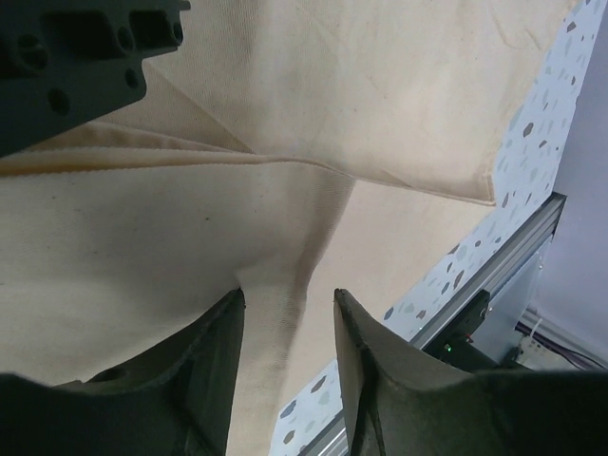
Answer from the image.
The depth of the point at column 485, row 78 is 0.267 m.
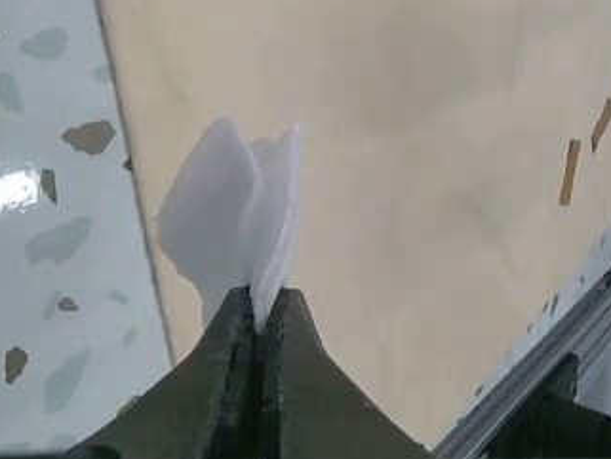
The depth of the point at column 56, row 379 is 0.265 m.
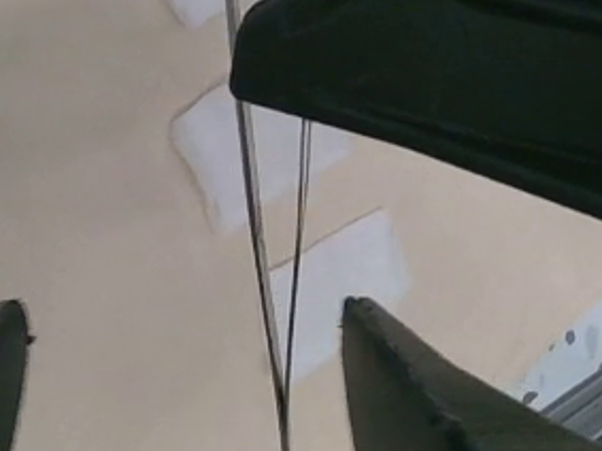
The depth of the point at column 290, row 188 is 0.316 m.
